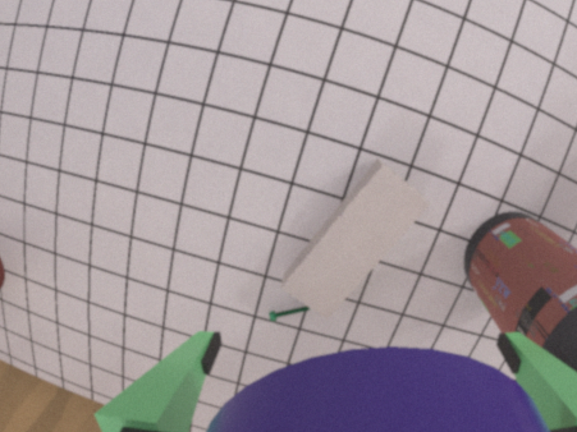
Shift the hand to face pixel (314,150): how much over and up or down (mm)? Use signs: + is right and down. [-23, -48]
Nearer to the end effector: the block at (353,239) or the bolt? block
I need to center on pixel (67,224). Shift left or right? left
What advance is still needed to bring the fingertips level with pixel (314,150) (mm)? 134
